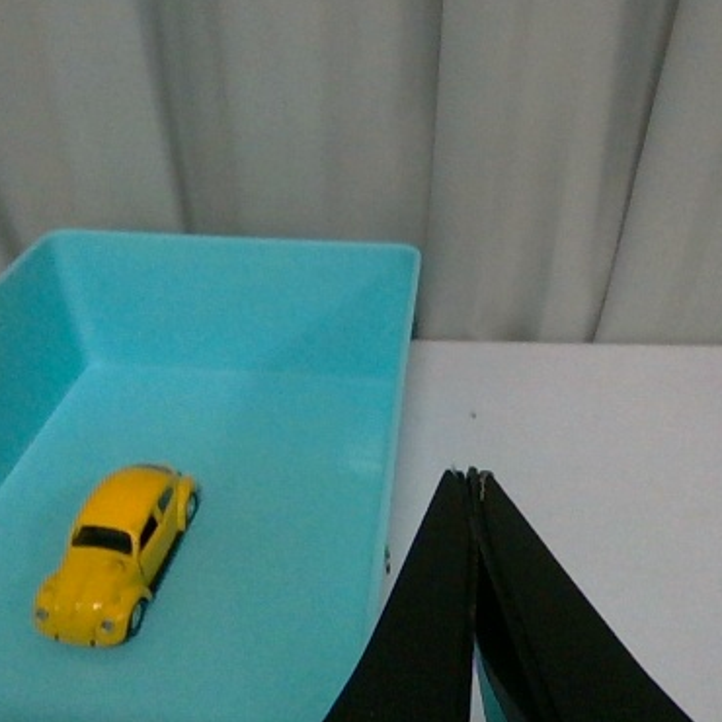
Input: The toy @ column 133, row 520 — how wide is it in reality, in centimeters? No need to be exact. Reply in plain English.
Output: The width of the toy @ column 133, row 520 is 4 centimeters.
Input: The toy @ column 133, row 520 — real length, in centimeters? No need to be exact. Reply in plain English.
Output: Along its longest axis, the toy @ column 133, row 520 measures 9 centimeters.
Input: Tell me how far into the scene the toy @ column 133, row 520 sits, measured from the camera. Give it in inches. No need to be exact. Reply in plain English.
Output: The estimated depth of the toy @ column 133, row 520 from the camera is 14 inches.
